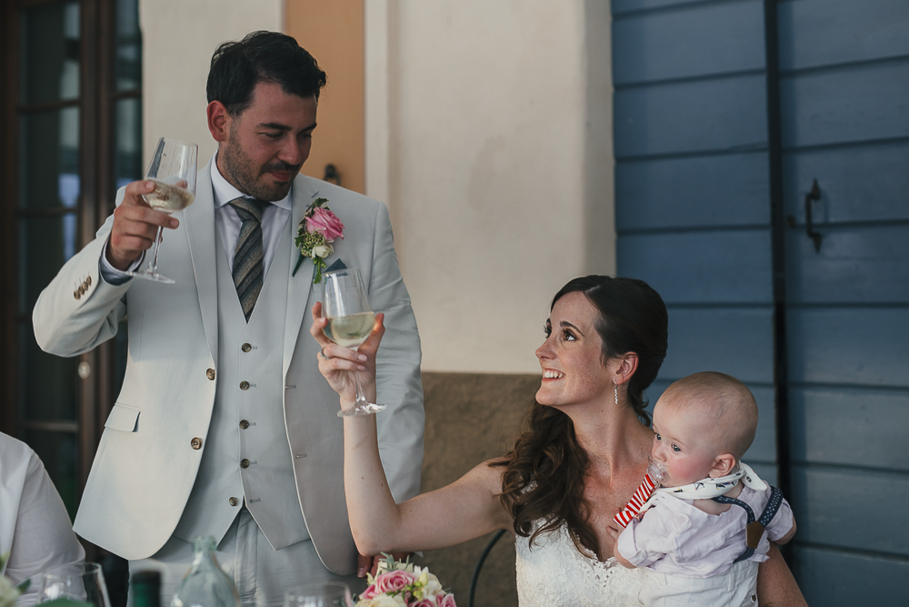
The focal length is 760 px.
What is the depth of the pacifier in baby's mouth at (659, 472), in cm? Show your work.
Edges: (647, 456), (668, 482)
Physical size: about 7.3 cm
Apparent size = sqrt((668 - 647)^2 + (482 - 456)^2) = 33 px
Depth = focal length * physical size / apparent size = 760 * 7.3 / 33 = 168.1 cm
